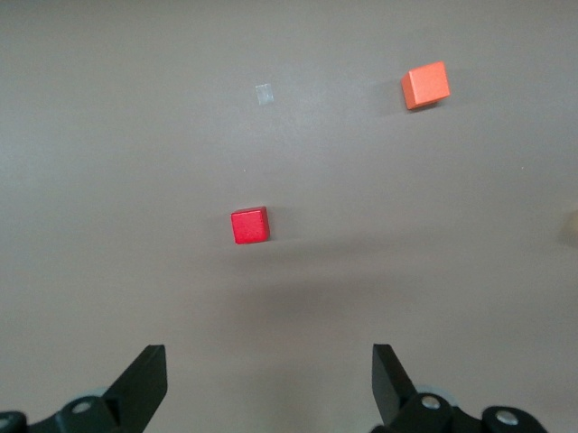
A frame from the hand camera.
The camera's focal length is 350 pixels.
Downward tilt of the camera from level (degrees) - 81 degrees
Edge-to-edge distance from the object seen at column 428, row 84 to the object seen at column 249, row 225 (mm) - 266 mm
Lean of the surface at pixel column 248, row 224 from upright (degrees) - 87 degrees
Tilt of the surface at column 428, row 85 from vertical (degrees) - 89 degrees
